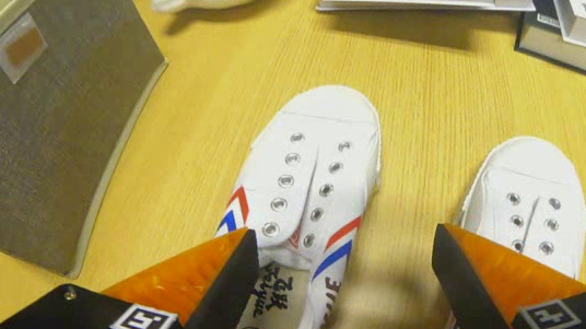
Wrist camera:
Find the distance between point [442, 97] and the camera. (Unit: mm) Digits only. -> 287
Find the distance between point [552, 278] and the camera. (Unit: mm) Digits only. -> 93
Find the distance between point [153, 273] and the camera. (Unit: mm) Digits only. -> 117
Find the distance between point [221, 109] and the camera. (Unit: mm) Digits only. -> 324
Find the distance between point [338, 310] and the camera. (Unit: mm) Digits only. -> 215
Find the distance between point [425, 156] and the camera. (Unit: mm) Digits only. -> 260
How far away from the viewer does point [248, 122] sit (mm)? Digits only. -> 310
